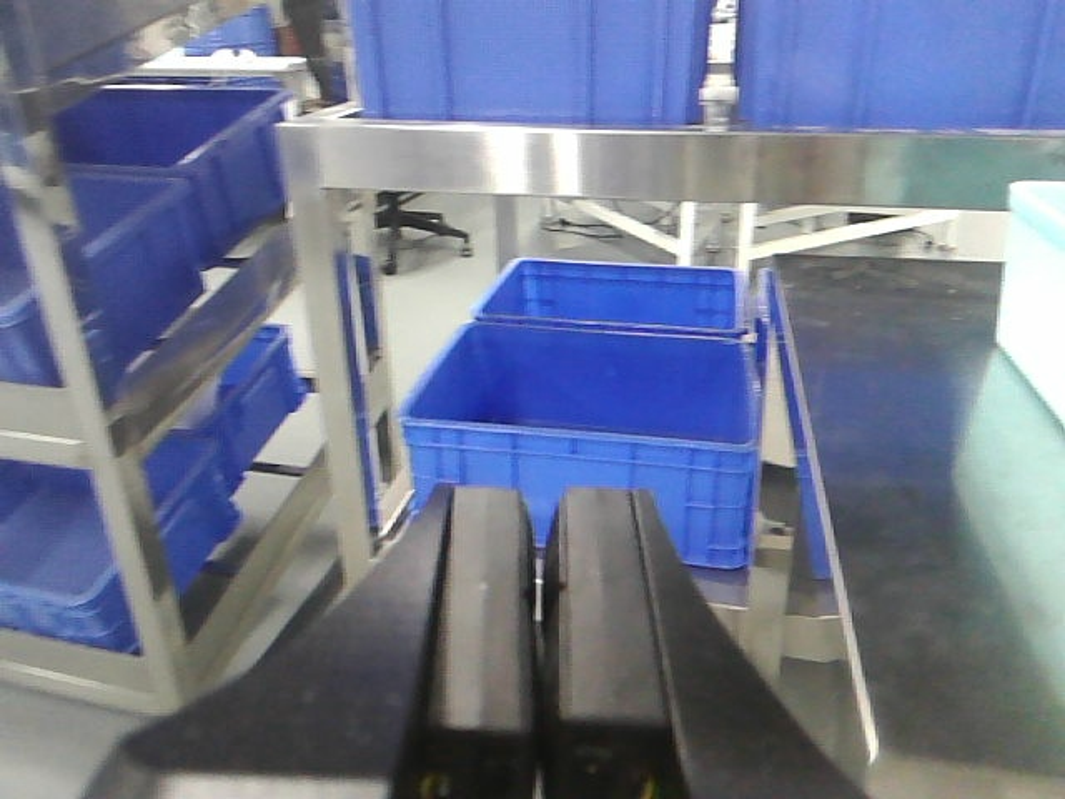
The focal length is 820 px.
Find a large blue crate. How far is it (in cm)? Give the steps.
Position in the image: (644, 298)
Edge pixels: (489, 290), (745, 303)
Size in the image = sqrt((745 - 489)^2 + (303 - 290)^2) = 256 px
Real size ≈ 40.0 cm
Distance from the camera = focal length * real size / size in the image = 820 * 40.0 / 256 = 128.1 cm
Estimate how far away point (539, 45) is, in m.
0.74
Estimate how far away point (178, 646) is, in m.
1.12
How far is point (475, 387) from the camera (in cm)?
117.7
